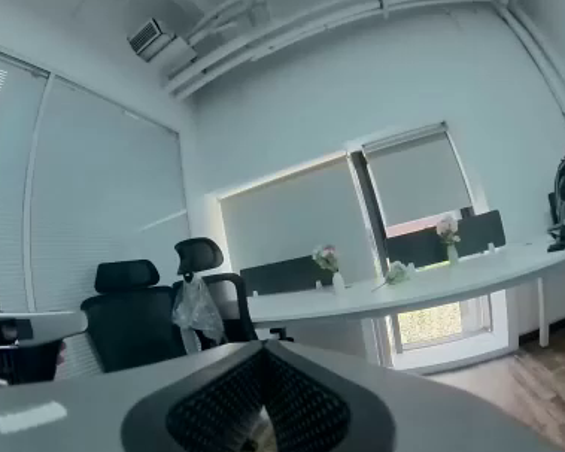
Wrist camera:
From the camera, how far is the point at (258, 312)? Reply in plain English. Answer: The camera is 124 cm from the point at (258, 312).
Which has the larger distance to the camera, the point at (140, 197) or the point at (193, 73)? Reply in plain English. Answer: The point at (193, 73).
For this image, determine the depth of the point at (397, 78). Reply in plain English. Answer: That's 147 cm.
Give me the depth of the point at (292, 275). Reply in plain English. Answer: About 166 cm from the camera.
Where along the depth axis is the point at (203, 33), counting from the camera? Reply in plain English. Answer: I'd estimate 155 cm.
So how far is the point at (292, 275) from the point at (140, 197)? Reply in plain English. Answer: Somewhere around 125 cm.
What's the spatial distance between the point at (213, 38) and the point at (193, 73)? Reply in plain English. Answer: Roughly 54 cm.
